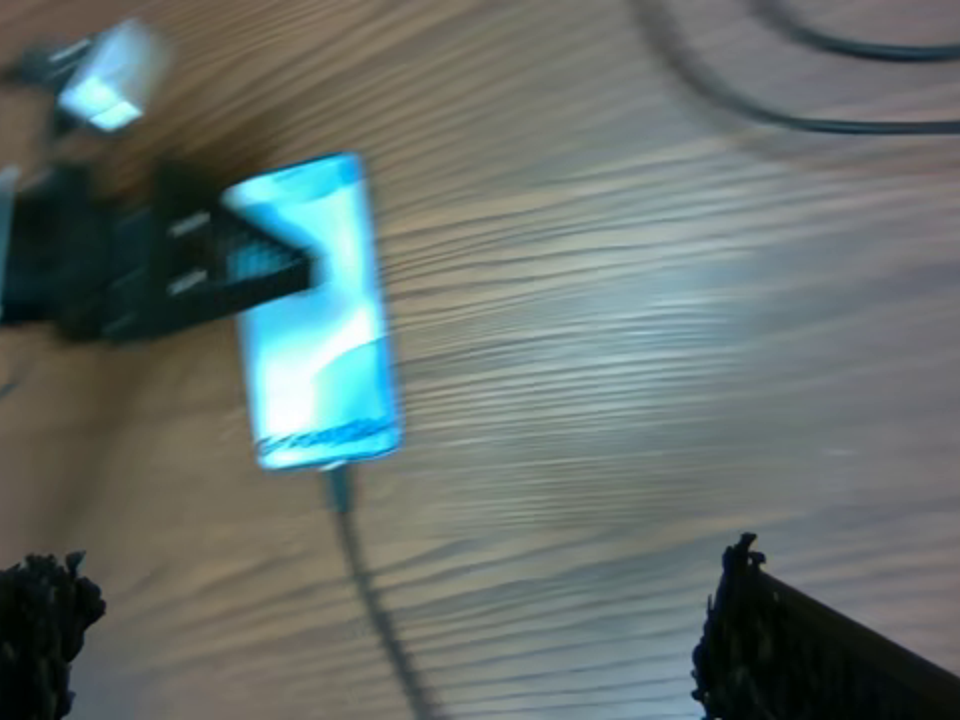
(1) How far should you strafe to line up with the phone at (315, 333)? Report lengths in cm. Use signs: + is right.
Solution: -4.6
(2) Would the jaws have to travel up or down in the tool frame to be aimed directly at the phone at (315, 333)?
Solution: down
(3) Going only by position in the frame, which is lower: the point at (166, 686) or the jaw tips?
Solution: the point at (166, 686)
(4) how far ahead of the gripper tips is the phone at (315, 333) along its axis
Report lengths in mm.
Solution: 241
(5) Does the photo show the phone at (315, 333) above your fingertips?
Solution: yes
